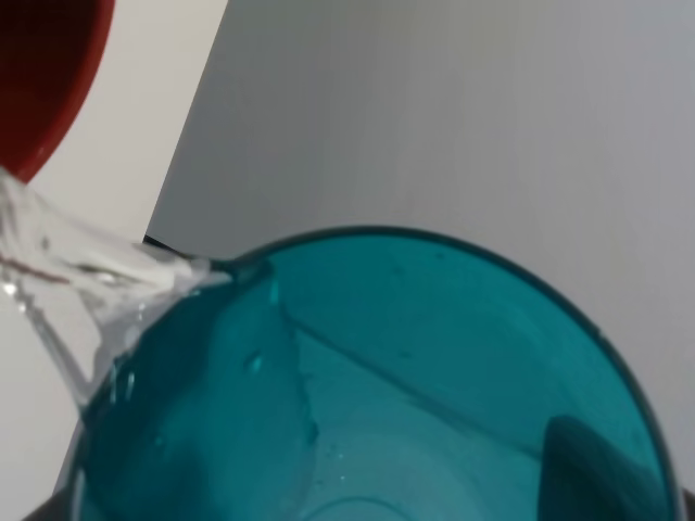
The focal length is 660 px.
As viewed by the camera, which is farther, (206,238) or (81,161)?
(206,238)

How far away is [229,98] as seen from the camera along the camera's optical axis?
0.437 meters

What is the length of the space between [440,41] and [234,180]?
0.522ft

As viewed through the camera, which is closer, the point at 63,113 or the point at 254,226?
the point at 63,113

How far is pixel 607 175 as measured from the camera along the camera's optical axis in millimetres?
378

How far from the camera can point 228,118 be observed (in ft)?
1.441

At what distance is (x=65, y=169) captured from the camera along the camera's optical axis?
265mm

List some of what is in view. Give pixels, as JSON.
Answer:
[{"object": "teal cup", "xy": [369, 380]}]

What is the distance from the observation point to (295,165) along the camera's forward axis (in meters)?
0.430

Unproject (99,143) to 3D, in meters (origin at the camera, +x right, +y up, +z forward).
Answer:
(-0.103, 0.049, 0.274)

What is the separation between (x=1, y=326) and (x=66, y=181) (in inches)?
2.49

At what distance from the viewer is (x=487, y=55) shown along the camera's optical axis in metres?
0.390

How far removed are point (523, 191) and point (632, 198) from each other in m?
0.059

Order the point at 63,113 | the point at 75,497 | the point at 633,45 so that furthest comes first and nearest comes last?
the point at 633,45 > the point at 63,113 > the point at 75,497

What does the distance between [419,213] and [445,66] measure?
0.089 meters

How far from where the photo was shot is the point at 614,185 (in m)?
0.378

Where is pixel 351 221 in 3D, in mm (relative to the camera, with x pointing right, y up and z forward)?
(1, 26, 425)

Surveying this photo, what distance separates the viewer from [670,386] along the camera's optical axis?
382 millimetres
